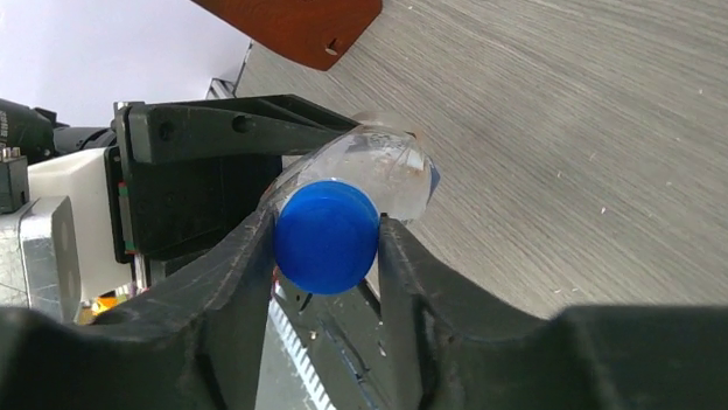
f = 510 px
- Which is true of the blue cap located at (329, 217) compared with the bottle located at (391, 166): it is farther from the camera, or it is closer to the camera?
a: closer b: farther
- a
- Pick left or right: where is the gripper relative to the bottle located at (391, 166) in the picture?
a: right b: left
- b
